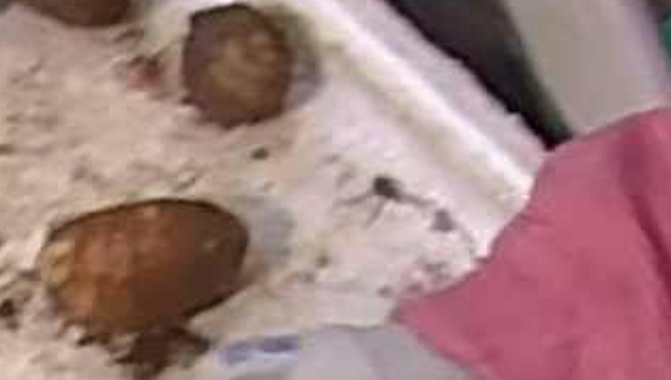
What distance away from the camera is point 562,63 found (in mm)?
631

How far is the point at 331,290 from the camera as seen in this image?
60.2 centimetres

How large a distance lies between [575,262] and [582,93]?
22.9 centimetres

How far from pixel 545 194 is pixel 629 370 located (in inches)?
1.85

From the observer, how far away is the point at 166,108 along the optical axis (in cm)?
62.9

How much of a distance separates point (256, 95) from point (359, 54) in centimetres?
4.9

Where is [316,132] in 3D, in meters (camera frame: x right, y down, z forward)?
(-0.007, -0.021, 0.629)

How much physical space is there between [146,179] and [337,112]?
7.4 cm

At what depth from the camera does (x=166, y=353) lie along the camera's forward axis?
1.897 feet

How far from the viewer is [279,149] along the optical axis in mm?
628

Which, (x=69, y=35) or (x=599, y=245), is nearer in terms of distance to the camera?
(x=599, y=245)

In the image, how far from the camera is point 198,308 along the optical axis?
592 mm

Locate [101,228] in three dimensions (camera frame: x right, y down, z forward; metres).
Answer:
(-0.076, 0.013, 0.557)

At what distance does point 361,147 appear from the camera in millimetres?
627

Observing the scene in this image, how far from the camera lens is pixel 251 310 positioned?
23.33 inches

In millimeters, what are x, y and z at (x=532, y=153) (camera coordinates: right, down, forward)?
(69, -13, 604)

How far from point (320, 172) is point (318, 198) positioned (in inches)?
0.41

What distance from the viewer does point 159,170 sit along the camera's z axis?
0.620 m
